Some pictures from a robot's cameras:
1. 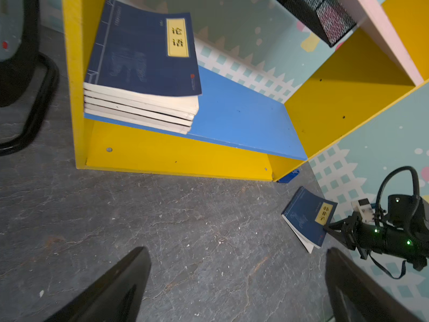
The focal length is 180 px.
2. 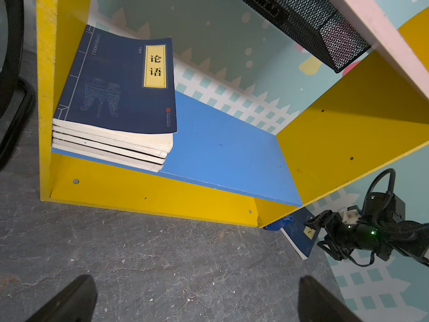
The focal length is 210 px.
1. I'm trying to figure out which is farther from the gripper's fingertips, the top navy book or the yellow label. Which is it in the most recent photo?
the yellow label
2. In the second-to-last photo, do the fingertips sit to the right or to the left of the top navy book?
right
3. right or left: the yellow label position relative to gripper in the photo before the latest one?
left
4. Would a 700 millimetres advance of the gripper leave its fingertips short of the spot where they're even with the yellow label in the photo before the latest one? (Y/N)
N
